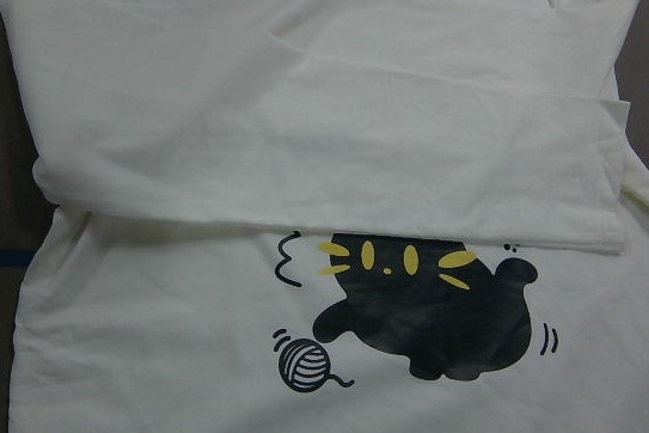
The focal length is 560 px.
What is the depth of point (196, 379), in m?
0.318
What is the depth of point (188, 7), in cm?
40.6
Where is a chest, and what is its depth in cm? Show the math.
Location: (285, 120)
Edges: (35, 168), (647, 168)
Apparent size = 647 − 35 = 612 px
Real size ≈ 45.3 cm
Distance from the camera = focal length × real size ÷ apparent size = 560 × 45.3 ÷ 612 = 41.5 cm
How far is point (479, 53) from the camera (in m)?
0.455
